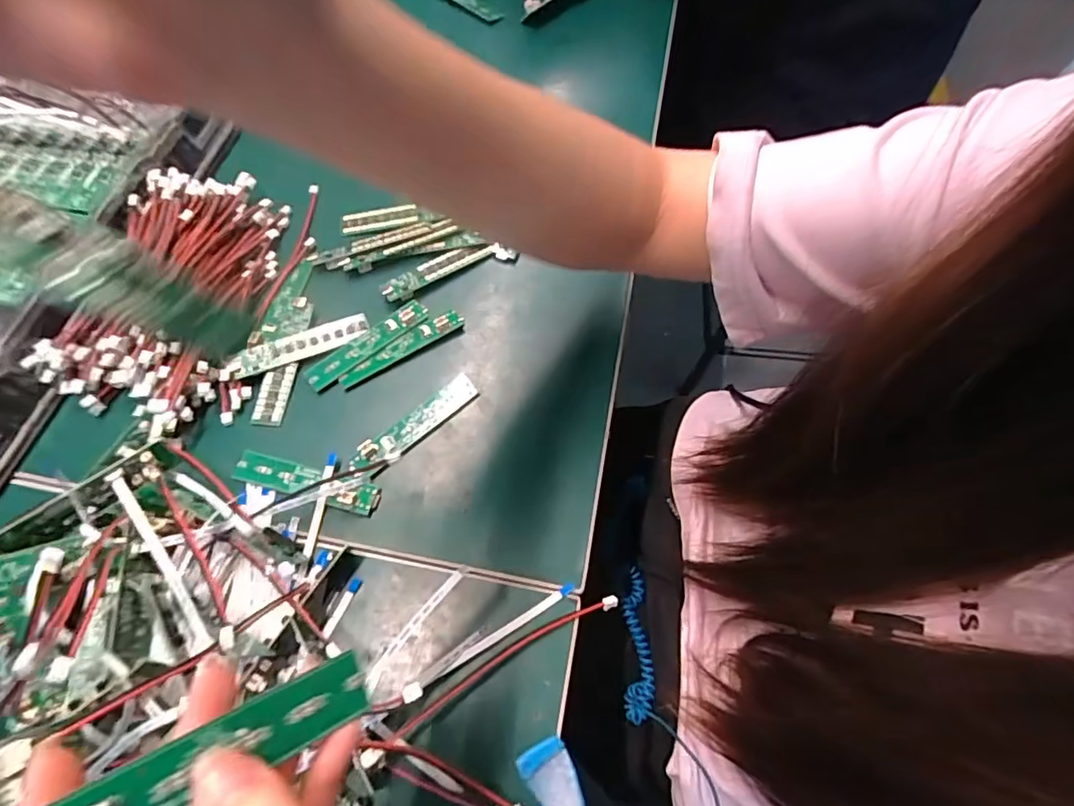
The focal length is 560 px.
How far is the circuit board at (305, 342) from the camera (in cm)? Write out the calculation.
Opposite edges: (224, 370), (369, 324)
Actual size ≈ 9.4 cm
Size in pixels = √((369 − 224)² + (370 − 324)²) = 152 px
Distance from the camera = focal length × actual size ÷ size in pixels = 560 × 9.4 ÷ 152 = 34.6 cm
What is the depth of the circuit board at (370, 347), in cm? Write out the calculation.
Opposite edges: (309, 384), (424, 307)
Actual size ≈ 8.7 cm
Size in pixels = √((424 − 309)² + (384 − 307)²) = 138 px
Distance from the camera = focal length × actual size ÷ size in pixels = 560 × 8.7 ÷ 138 = 35.3 cm
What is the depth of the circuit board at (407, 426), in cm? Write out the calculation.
Opposite edges: (349, 469), (472, 382)
Actual size ≈ 8.9 cm
Size in pixels = √((472 − 349)² + (469 − 382)²) = 151 px
Distance from the camera = focal length × actual size ÷ size in pixels = 560 × 8.9 ÷ 151 = 33.0 cm
